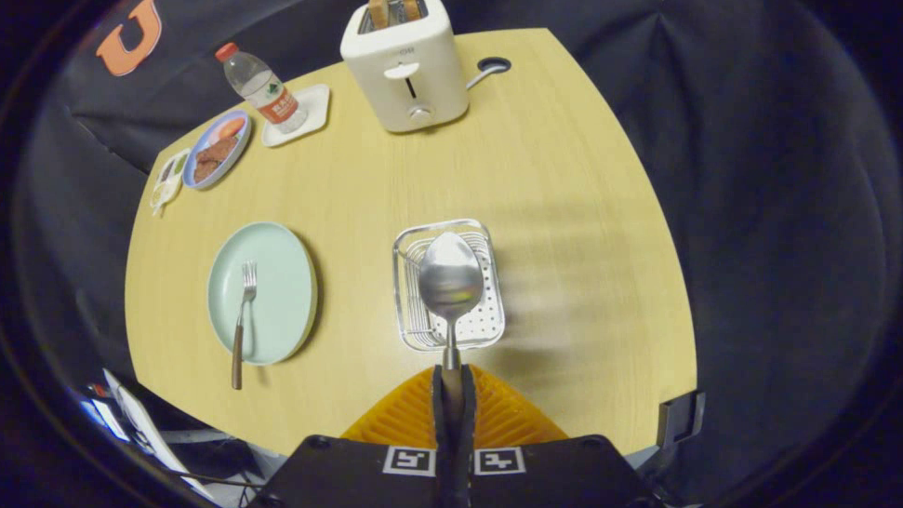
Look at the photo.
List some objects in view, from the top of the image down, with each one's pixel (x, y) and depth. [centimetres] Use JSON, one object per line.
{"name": "plastic bottle", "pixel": [247, 74], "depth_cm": 28.1}
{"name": "white square coaster", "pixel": [314, 99], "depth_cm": 44.9}
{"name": "light green plate", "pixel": [279, 319], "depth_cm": 30.7}

